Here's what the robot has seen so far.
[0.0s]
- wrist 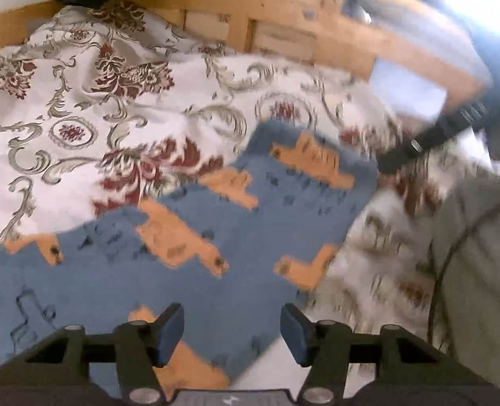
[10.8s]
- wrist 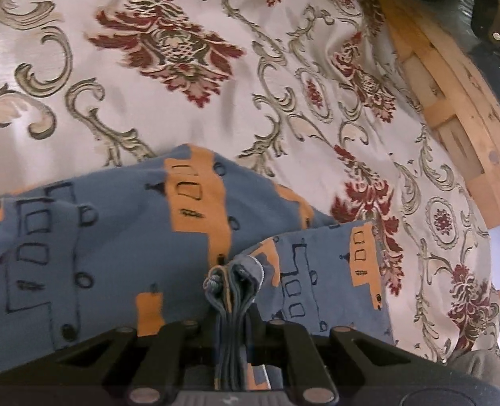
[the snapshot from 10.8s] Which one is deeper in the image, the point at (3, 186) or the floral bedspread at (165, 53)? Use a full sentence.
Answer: Between the floral bedspread at (165, 53) and the point at (3, 186), the greater distance from the camera belongs to the floral bedspread at (165, 53).
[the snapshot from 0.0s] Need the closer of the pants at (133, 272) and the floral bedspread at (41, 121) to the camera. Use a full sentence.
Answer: Comparing the pants at (133, 272) with the floral bedspread at (41, 121), the nearer to the camera is the pants.
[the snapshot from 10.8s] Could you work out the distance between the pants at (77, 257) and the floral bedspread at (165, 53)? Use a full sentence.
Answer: The actual distance between the pants at (77, 257) and the floral bedspread at (165, 53) is close to 204 millimetres.
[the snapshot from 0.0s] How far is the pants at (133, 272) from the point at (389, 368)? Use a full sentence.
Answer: From the pants at (133, 272) to the point at (389, 368) it is 197 millimetres.
